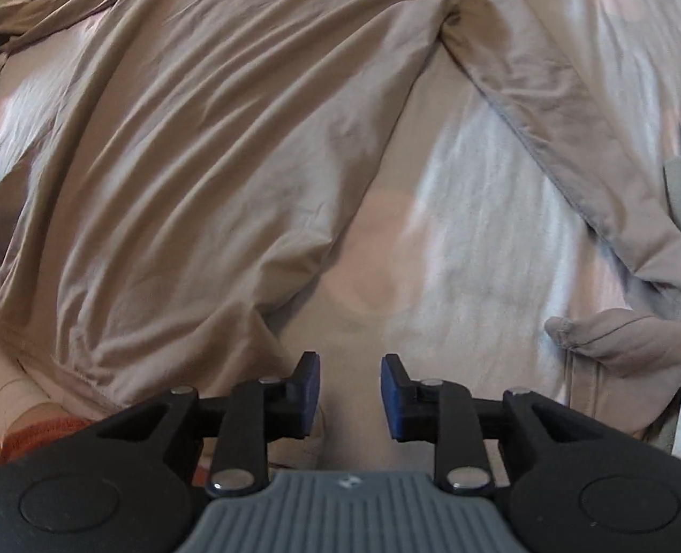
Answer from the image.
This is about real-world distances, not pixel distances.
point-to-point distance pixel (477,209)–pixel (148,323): 0.208 metres
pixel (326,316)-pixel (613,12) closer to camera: pixel (326,316)
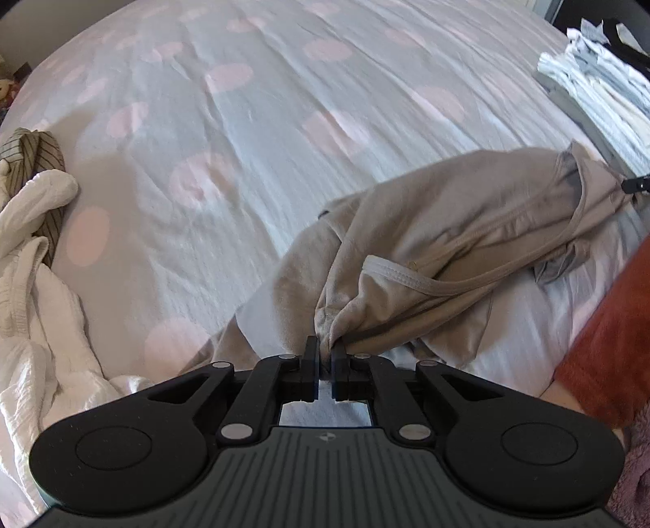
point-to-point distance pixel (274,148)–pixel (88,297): 0.237 metres
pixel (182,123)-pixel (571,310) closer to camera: pixel (571,310)
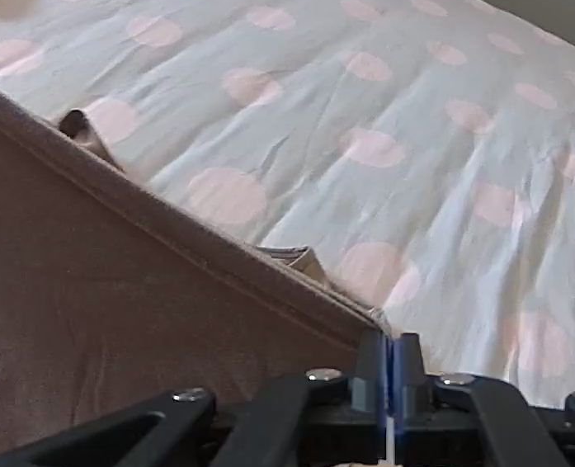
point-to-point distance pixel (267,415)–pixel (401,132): 0.610 metres
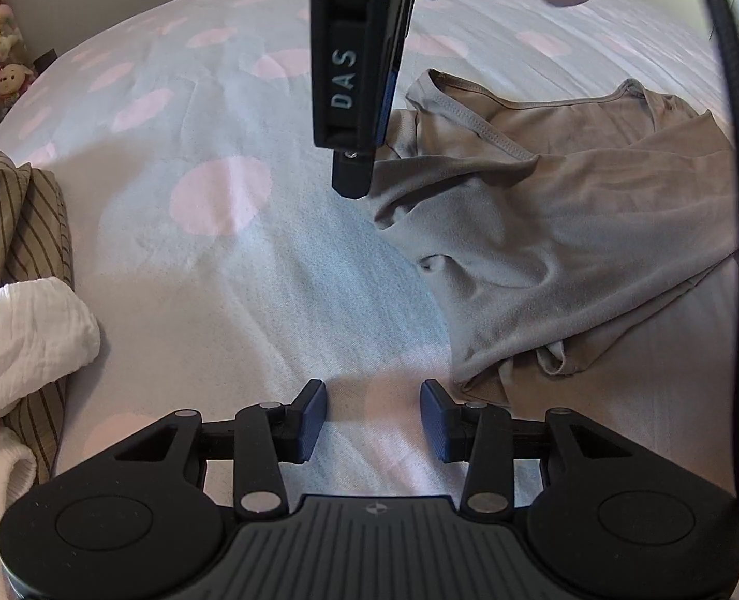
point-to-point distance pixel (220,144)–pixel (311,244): 0.123 metres
